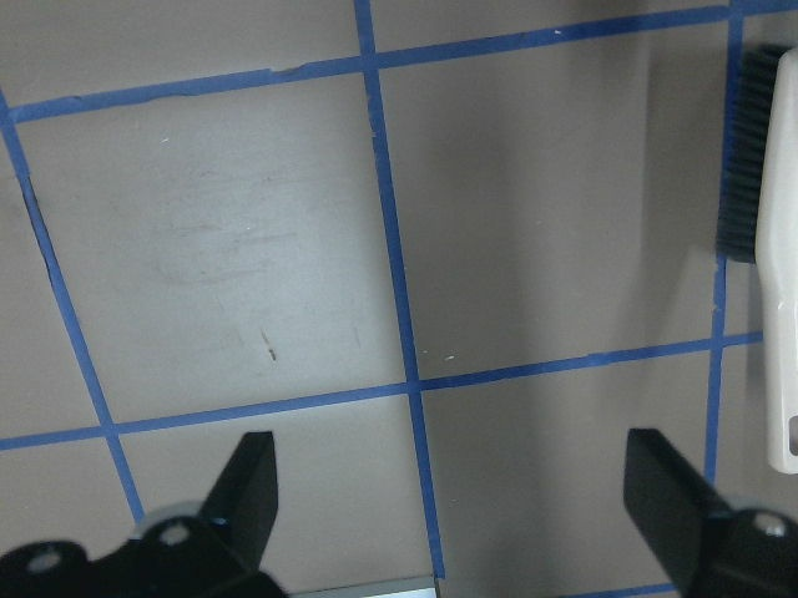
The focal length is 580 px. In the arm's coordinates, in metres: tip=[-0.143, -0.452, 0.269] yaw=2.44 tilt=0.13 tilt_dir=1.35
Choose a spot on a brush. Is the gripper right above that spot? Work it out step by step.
Brush: at (779, 249)
Spot straight below the gripper: (411, 234)
Error right in the image ~ 0.234 m
Error up in the image ~ -0.006 m
Image right, in the arm's axes = (cos(yaw), sin(yaw)) = (cos(2.44), sin(2.44)) = (-0.764, 0.645)
Image up, in the arm's axes = (-sin(yaw), cos(yaw)) = (-0.645, -0.764)
Move = error right * image right + error up * image up = 0.234 * (-0.764, 0.645) + (-0.006) * (-0.645, -0.764) = (-0.175, 0.156) m
Goal = tip + move = (-0.143, -0.452) + (-0.175, 0.156) = (-0.318, -0.296) m
Length of the move = sqrt((-0.175)**2 + 0.156**2) = 0.234 m
Lined up (within 0.02 m)? 0.234 >= 0.02, so no
